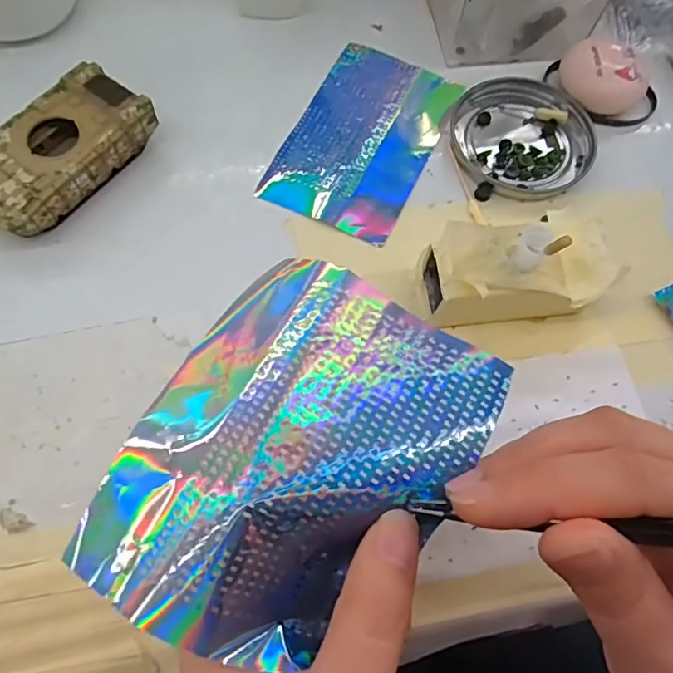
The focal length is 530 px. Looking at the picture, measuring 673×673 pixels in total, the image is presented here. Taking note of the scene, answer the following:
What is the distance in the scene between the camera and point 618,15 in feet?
1.078

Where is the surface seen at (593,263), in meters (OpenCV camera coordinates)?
(0.114, -0.032, 0.234)

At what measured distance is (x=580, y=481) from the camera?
5.10 inches

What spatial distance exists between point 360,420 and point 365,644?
60 mm

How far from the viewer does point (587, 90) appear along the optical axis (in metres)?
0.296

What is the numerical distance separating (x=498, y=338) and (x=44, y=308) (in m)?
0.217

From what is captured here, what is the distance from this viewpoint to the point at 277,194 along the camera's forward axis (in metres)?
0.281

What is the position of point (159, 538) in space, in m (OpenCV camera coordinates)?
(-0.052, 0.059, 0.154)

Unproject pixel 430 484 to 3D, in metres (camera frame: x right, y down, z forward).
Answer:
(0.029, 0.045, 0.160)

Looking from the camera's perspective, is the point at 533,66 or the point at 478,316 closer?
the point at 478,316

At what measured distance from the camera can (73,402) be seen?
0.236m

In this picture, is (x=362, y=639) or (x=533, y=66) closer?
(x=362, y=639)

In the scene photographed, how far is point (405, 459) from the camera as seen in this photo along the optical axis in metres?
0.161

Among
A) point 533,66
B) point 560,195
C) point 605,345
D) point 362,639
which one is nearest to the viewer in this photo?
point 362,639

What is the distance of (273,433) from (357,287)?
0.190 feet

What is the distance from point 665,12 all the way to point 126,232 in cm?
35.0

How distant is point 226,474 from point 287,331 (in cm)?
5.0

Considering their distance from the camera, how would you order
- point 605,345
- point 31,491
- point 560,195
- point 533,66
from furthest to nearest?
point 533,66, point 560,195, point 605,345, point 31,491

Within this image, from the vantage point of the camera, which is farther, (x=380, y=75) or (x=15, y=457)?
(x=380, y=75)

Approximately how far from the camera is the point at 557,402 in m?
0.242

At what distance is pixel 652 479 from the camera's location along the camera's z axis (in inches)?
4.96

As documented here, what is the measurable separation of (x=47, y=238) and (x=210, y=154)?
9.5 cm

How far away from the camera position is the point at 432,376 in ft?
0.563
